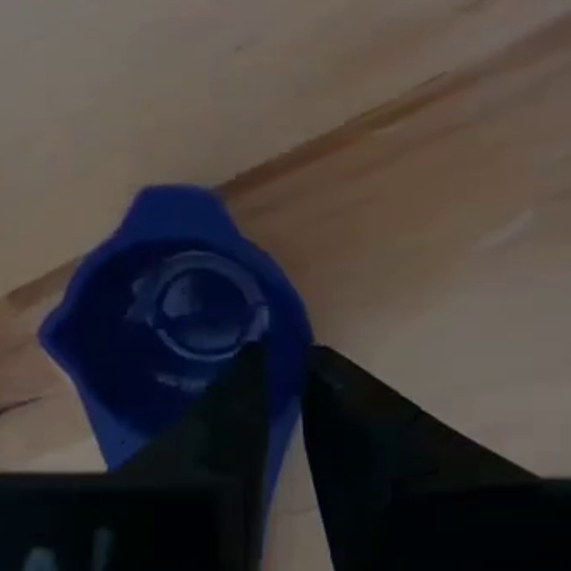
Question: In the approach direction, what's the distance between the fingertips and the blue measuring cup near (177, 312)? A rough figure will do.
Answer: About 2 centimetres.

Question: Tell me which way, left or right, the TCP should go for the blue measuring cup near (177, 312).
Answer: Left.

